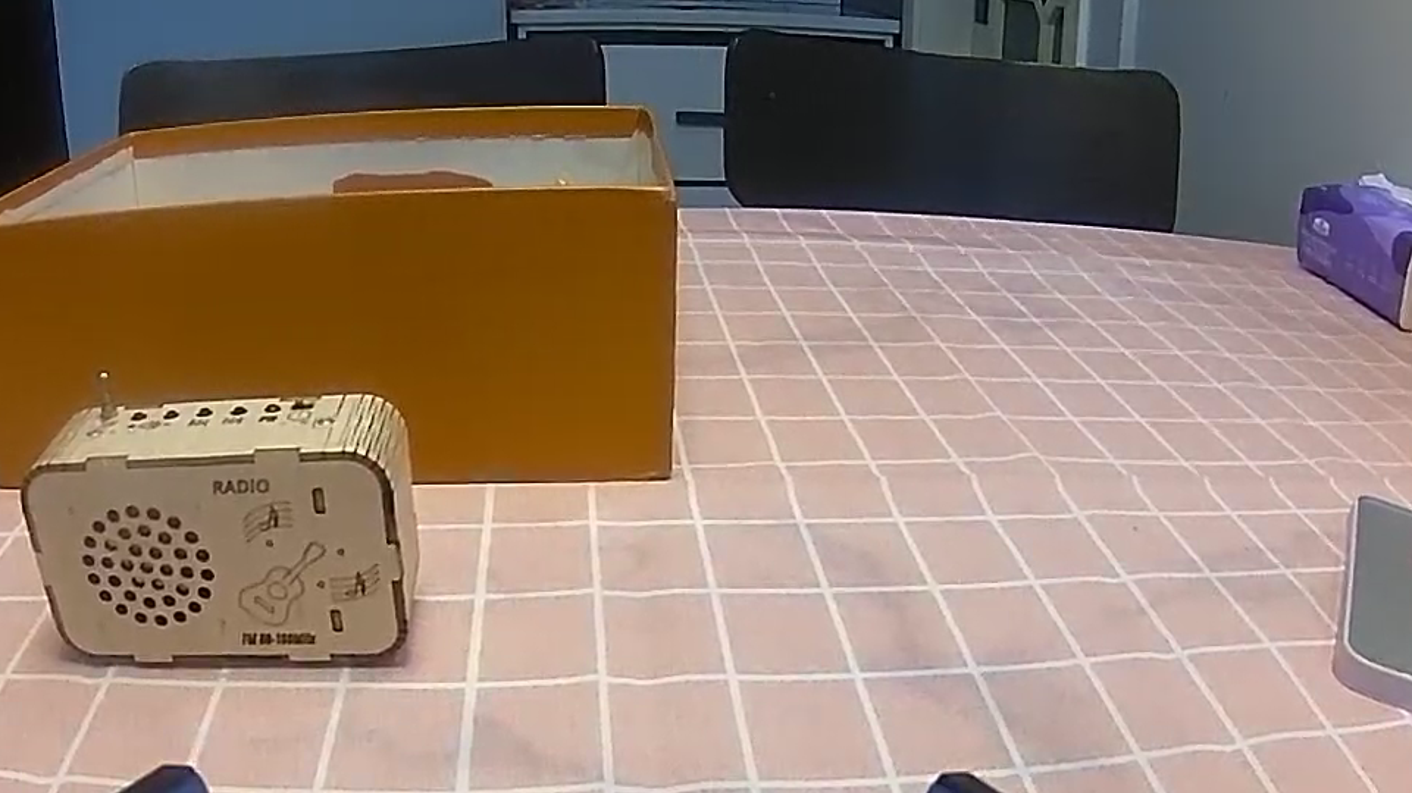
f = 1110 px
Question: In the real world, how wide is the small beige speaker-like box at <190, 530>? Measure in centimeters. Just the number.
Answer: 7.5

Question: From the camera's point of view, is the orange box at <467, 266> or the small beige speaker-like box at <190, 530> farther away?
Answer: orange box

